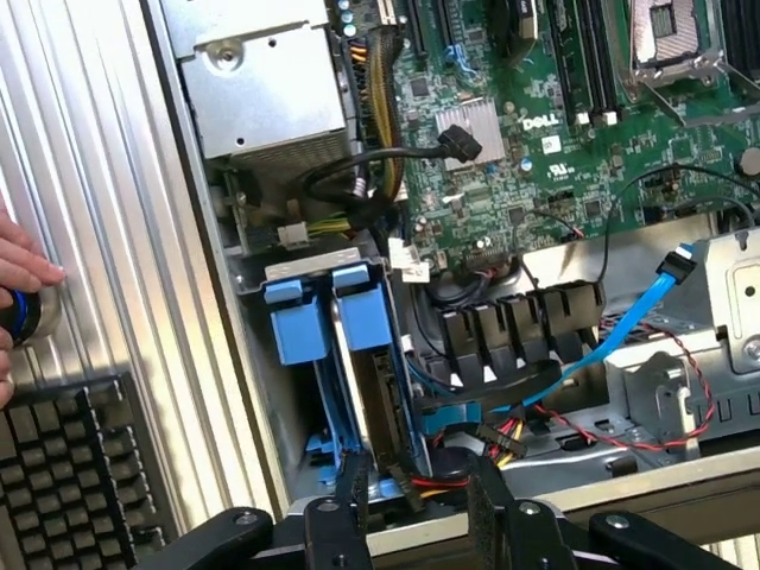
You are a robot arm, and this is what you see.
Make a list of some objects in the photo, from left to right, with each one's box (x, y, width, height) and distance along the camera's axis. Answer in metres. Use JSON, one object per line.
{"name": "black keyboard", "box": [0, 378, 176, 192], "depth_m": 0.355}
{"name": "green motherboard", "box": [395, 0, 365, 270], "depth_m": 0.349}
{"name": "silver heat sink", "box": [436, 99, 70, 72], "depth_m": 0.334}
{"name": "black power connector", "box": [438, 125, 45, 38], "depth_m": 0.277}

